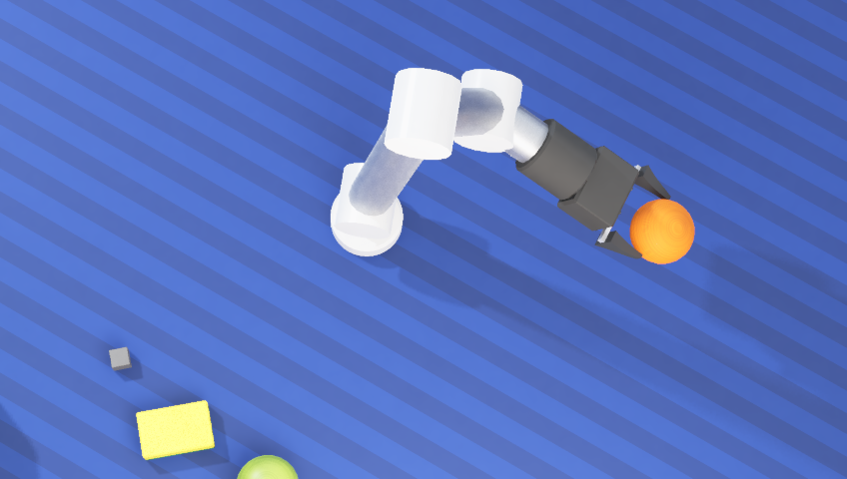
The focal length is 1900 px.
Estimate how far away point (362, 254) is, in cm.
248.4
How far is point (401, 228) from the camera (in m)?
2.47
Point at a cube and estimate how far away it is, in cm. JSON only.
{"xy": [120, 358], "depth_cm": 242.5}
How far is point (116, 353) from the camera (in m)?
2.43
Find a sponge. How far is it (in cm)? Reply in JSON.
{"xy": [175, 430], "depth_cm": 240.1}
